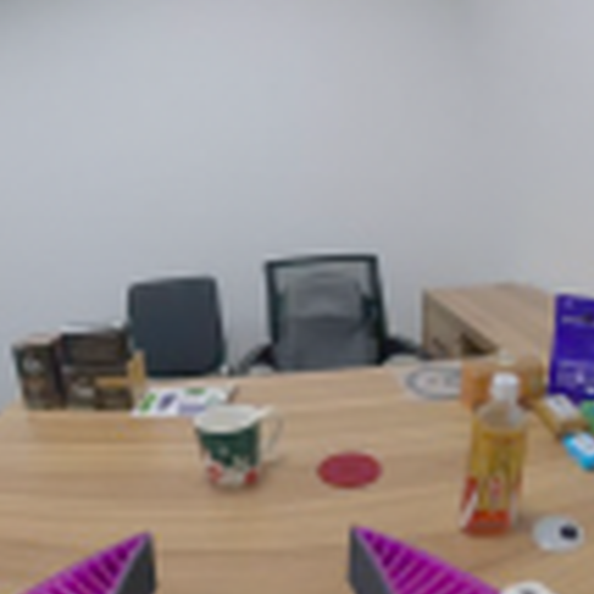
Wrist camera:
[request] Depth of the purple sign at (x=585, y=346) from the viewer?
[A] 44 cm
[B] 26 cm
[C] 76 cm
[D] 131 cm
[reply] [C] 76 cm
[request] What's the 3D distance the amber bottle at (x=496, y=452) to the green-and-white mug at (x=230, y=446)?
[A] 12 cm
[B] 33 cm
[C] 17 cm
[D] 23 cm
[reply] [B] 33 cm
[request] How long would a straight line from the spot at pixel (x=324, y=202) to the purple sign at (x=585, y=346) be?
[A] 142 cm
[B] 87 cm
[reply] [A] 142 cm
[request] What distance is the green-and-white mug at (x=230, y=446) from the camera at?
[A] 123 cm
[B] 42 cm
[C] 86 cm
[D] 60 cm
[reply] [D] 60 cm
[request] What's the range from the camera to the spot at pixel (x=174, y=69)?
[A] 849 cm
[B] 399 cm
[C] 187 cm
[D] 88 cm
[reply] [C] 187 cm
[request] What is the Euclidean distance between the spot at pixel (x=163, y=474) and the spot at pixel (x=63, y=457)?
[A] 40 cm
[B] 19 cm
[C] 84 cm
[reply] [B] 19 cm
